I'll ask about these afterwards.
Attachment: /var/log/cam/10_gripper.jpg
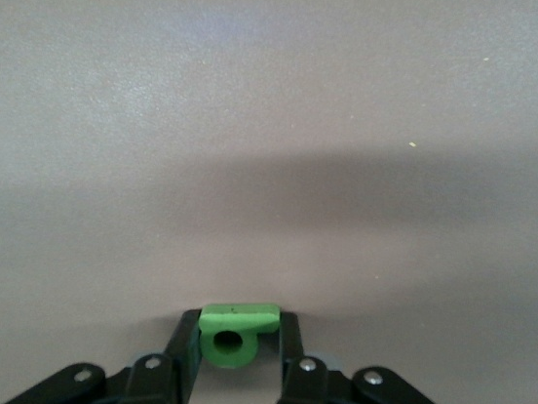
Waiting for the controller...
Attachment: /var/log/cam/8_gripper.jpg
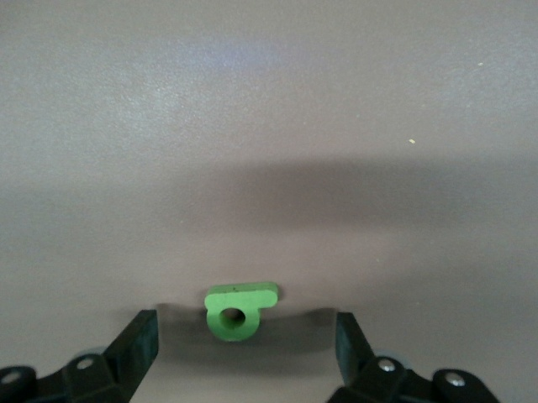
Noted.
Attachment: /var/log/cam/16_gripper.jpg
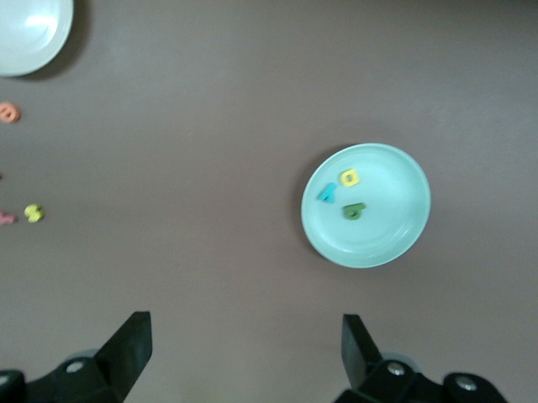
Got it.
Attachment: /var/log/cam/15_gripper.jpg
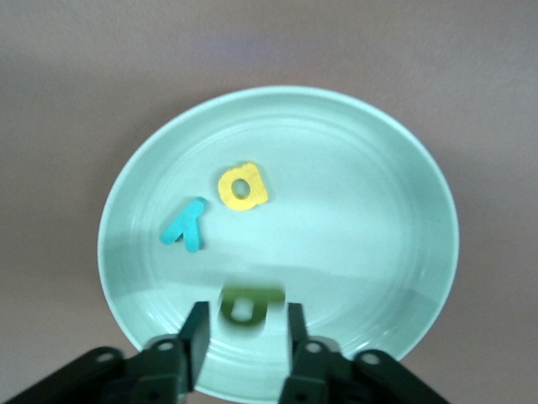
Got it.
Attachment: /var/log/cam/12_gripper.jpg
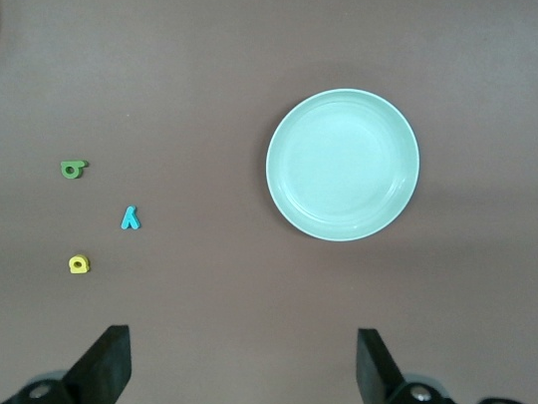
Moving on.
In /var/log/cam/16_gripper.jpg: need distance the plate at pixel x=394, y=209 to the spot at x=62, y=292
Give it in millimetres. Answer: about 578 millimeters
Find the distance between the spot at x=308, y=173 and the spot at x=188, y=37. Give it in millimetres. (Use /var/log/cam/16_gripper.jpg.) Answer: about 264 millimeters
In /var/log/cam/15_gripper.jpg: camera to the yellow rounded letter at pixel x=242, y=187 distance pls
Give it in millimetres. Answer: about 184 millimeters
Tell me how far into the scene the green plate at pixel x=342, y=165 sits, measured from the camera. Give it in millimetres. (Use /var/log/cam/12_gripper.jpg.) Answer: about 519 millimeters
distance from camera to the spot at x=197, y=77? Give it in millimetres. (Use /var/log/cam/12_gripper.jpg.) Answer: about 498 millimeters
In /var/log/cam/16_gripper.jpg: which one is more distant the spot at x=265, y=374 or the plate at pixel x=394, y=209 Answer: the spot at x=265, y=374
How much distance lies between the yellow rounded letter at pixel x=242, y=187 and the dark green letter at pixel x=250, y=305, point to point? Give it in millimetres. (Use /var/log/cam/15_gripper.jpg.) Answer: about 70 millimeters
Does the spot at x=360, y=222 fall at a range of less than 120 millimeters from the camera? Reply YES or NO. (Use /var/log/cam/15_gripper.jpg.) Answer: NO
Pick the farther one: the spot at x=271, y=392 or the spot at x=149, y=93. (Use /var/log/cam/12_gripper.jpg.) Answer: the spot at x=271, y=392
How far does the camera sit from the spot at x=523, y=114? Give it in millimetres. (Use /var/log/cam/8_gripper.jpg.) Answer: about 135 millimeters
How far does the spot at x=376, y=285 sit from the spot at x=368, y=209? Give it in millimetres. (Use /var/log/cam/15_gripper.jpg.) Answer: about 53 millimeters
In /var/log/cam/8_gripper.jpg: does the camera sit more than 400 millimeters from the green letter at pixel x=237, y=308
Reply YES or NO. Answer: NO
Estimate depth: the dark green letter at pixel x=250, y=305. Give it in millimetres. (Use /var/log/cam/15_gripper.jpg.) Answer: about 137 millimeters
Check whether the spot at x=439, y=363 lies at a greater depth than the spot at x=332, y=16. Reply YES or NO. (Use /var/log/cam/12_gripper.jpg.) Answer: YES
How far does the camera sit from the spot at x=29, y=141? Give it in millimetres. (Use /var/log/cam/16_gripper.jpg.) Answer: about 491 millimeters
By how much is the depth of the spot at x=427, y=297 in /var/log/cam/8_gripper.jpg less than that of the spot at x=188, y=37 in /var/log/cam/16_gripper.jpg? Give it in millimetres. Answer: 310 millimeters
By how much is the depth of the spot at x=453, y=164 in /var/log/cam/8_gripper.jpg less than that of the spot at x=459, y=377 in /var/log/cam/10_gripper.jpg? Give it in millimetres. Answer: 22 millimeters
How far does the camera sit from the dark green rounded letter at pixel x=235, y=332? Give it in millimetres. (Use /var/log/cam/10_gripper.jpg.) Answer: about 149 millimeters
